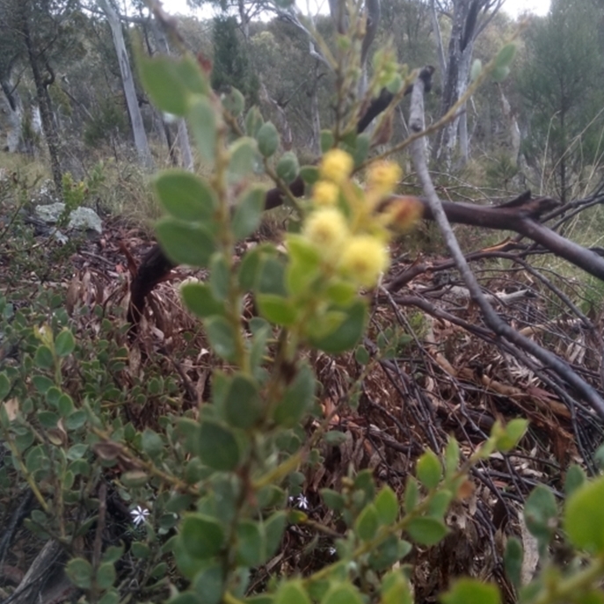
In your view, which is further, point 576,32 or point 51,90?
point 51,90

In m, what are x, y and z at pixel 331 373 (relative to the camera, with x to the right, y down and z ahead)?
(0.05, 0.11, 0.95)

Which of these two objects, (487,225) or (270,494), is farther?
(487,225)

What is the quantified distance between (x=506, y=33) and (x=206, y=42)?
8.23m

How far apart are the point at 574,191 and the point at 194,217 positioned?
158 inches

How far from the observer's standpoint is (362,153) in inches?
15.6

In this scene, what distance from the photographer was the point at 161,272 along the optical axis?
967 millimetres

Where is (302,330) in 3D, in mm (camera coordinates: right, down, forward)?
(0, 9, 204)

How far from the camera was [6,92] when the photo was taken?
1414 cm

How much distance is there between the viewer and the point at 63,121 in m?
17.0

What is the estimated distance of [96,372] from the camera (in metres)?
0.81

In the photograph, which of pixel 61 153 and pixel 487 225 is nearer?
pixel 487 225

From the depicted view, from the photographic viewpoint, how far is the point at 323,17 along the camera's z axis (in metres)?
15.1

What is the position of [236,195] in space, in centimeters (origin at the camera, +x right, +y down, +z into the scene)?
(-3, -5, 29)

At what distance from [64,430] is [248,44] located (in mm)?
15583

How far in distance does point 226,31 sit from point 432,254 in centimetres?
1001

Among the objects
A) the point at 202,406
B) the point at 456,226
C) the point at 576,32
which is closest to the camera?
the point at 202,406

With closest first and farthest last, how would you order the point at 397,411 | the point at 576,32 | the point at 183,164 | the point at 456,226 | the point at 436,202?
the point at 436,202
the point at 397,411
the point at 456,226
the point at 183,164
the point at 576,32

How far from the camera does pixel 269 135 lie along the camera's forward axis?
0.40 metres

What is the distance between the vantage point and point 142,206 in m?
4.38

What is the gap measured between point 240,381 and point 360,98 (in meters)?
0.29

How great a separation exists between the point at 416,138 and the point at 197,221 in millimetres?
294

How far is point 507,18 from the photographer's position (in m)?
18.5
